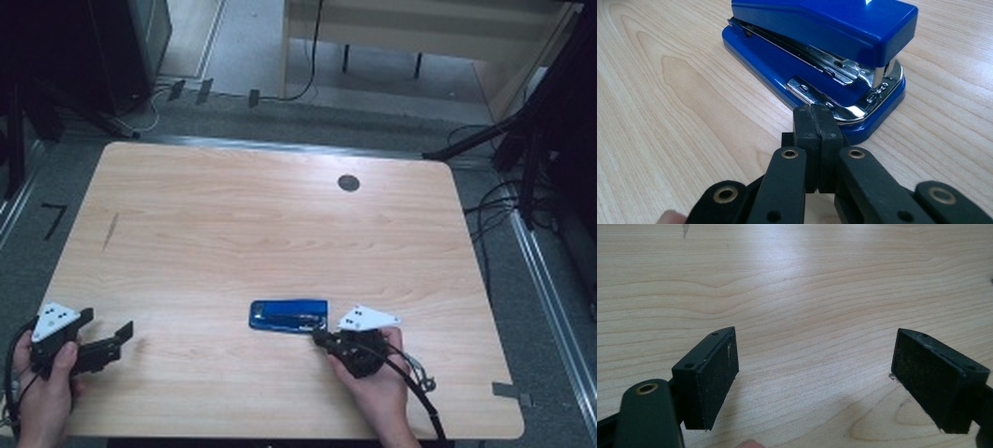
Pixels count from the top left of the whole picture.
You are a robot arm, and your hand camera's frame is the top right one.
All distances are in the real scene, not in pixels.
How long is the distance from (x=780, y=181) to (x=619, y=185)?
0.375 feet

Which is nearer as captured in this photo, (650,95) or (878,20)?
(878,20)

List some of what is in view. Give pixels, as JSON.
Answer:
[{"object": "stapler", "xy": [821, 51]}]

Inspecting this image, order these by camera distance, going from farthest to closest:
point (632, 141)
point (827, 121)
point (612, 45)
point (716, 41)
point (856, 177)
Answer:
1. point (612, 45)
2. point (716, 41)
3. point (632, 141)
4. point (827, 121)
5. point (856, 177)

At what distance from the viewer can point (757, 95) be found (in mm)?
134

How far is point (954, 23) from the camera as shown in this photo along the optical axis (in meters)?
0.14

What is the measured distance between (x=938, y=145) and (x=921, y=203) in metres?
0.06

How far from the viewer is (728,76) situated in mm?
147

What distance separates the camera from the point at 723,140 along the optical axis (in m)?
0.12

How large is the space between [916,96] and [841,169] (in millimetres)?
77

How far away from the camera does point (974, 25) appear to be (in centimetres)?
13.7

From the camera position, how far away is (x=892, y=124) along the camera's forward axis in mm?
109

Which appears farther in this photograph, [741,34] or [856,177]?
[741,34]

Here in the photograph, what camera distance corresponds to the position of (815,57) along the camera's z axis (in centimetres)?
11.6

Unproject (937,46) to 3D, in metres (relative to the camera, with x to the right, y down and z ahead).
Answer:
(0.093, -0.042, 0.131)

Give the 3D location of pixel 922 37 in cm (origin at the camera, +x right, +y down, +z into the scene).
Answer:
(8.8, -5.1, 13.8)

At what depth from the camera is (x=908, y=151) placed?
10.0 cm

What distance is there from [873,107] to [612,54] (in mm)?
229
